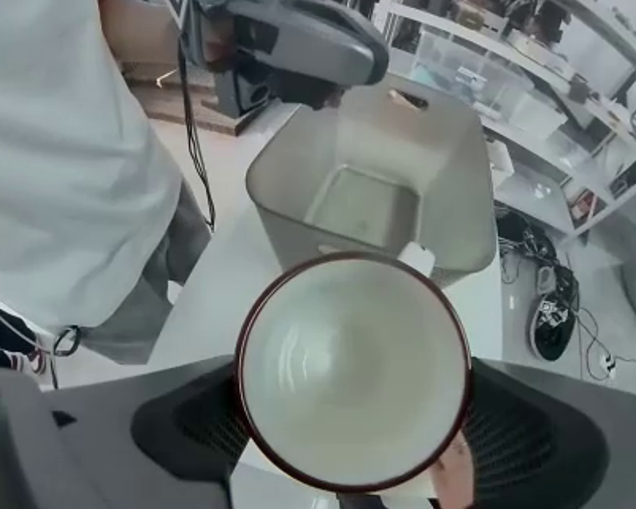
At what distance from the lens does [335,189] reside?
0.533 metres

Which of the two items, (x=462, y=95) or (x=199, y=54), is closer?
(x=199, y=54)

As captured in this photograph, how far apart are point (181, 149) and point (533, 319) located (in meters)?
2.787

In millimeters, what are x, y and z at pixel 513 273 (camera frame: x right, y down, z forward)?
(1280, 148, 1268)

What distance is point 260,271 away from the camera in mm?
454

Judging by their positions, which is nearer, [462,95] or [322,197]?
[322,197]

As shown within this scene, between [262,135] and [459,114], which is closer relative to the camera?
[459,114]

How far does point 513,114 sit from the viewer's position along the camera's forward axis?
35.59 inches

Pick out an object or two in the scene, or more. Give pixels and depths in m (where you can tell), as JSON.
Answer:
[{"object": "cup", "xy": [351, 373]}, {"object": "basket", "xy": [365, 183], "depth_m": 0.546}]

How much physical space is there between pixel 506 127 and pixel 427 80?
519 millimetres

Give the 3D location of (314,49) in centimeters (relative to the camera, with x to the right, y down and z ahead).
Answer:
(-0.6, -11.0, 10.5)

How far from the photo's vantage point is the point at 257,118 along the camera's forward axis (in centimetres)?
186.2

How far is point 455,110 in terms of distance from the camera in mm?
345

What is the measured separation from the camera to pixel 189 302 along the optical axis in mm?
421

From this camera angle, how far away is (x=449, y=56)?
808 millimetres

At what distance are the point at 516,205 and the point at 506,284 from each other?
60.9 centimetres

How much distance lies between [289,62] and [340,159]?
1.465 feet

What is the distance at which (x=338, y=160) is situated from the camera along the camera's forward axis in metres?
0.546
